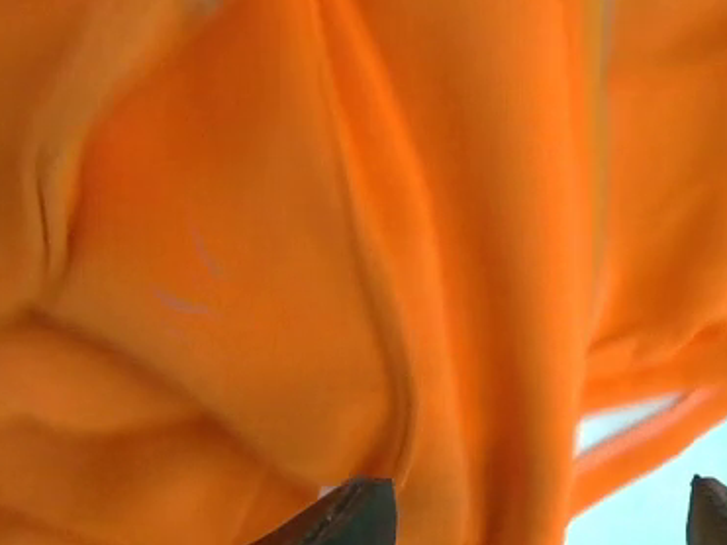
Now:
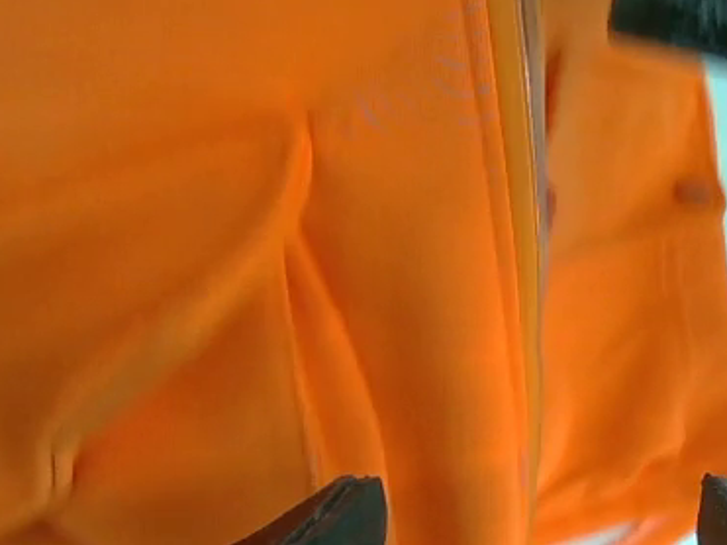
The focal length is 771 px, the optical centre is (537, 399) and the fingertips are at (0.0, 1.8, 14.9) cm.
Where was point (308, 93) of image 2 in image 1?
out of view
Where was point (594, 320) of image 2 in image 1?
[655, 161]
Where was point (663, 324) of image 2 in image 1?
out of view
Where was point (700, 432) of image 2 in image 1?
out of view
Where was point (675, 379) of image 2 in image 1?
out of view
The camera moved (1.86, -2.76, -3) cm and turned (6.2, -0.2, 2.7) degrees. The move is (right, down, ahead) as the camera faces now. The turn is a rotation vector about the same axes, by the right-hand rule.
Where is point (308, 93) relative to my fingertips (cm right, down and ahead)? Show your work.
Same point in image 1: out of view, so can't triangulate
Depth by eye ≈ 16.5 cm
Right of the camera = (x - centre x) · depth / focal length = (308 - 537) · 16.5 / 771 = -4.9 cm
Down from the camera = (y - centre y) · depth / focal length = (93 - 399) · 16.5 / 771 = -6.5 cm
Offset = (right, down, depth) - fingertips = (-4.9, -6.5, 16.5) - (0.0, 1.8, 14.9) = (-4.9, -8.3, 1.6) cm
If I closed now, would that point be between the fingertips? no
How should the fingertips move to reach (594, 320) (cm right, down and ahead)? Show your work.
Same point in image 1: (655, 161)
Lens distortion: small
With the camera's turn undone = (655, 161) rotated by (-6.2, 0.2, -2.7) degrees = (645, 244)
Shift in y = 244 - 320 = -76 px
Pixels from centre = 244 - 399 = -155 px
Depth = (focal length · move down - pixels from centre · move ahead) / shift = (771 · (-2.76) - (-155) · (-3)) / (-76) = (-2127.96 - 465) / (-76) = -2592.96 / (-76) = 34.1 cm
Right of the camera = (x - centre x) · depth / focal length = (594 - 537) · 34.1 / 771 = 2.5 cm
Down from the camera = (y - centre y) · depth / focal length = (320 - 399) · 34.1 / 771 = -3.5 cm
Offset = (right, down, depth) - fingertips = (2.5, -3.5, 34.1) - (0.0, 1.8, 14.9) = (2.5, -5.3, 19.2) cm
If I closed now, would that point be between the fingertips? no
